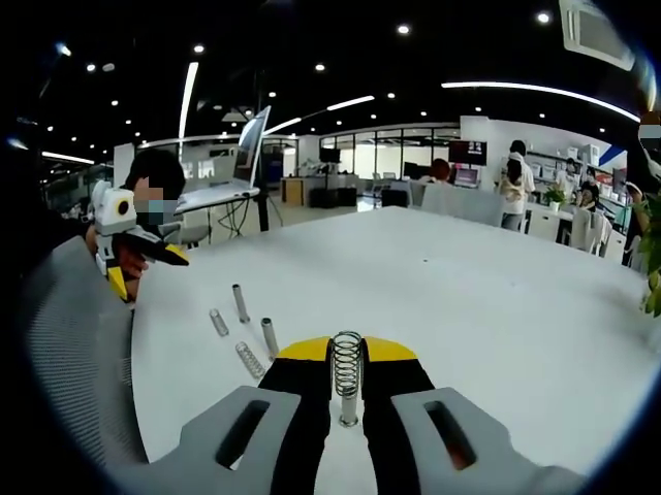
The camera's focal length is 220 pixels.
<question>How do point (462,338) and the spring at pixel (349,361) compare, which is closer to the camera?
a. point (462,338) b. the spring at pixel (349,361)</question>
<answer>b. the spring at pixel (349,361)</answer>
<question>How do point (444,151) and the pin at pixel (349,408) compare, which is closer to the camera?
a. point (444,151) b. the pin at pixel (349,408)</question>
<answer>b. the pin at pixel (349,408)</answer>
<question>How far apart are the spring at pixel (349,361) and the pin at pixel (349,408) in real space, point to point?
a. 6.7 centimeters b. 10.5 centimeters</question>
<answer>a. 6.7 centimeters</answer>
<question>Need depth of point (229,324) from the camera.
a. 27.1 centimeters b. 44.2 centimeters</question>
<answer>a. 27.1 centimeters</answer>
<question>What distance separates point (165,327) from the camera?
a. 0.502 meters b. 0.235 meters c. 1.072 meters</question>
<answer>b. 0.235 meters</answer>
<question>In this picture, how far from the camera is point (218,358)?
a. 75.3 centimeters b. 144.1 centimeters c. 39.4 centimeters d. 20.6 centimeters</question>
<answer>d. 20.6 centimeters</answer>
